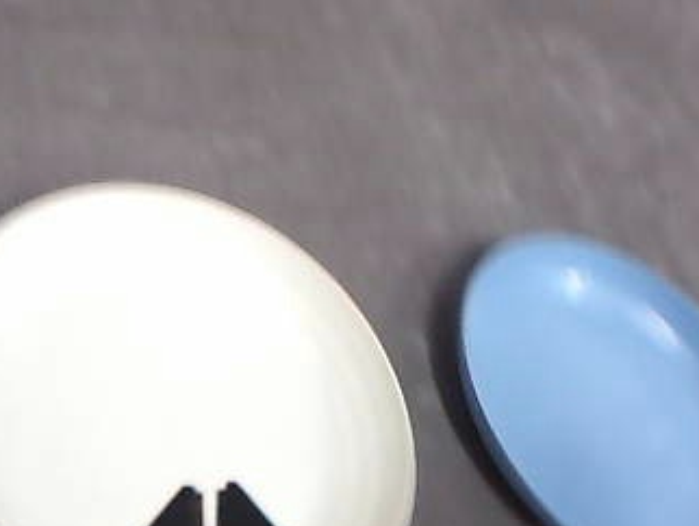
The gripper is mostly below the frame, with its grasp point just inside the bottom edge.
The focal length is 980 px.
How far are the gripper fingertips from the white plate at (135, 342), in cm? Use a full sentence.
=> The white plate at (135, 342) is located 29.3 centimetres from the end effector's fingertips.
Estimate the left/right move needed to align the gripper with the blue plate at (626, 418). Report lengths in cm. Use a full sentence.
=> In the left-right direction, the blue plate at (626, 418) is displaced from the claw by 21.5 centimetres right.
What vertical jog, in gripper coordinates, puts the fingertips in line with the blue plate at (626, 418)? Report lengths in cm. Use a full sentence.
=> The up/down offset of the blue plate at (626, 418) from the tool axis, in the tool frame, is 17.8 centimetres down.
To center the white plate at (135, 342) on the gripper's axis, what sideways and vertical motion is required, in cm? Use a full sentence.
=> Aligning the claw with the white plate at (135, 342) in the end effector's frame takes 3.3 centimetres left and 10.0 centimetres down.
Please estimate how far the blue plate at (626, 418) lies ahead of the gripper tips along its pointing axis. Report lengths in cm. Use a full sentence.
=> The along-axis distance from the fingertips to the blue plate at (626, 418) works out to 35.2 centimetres.
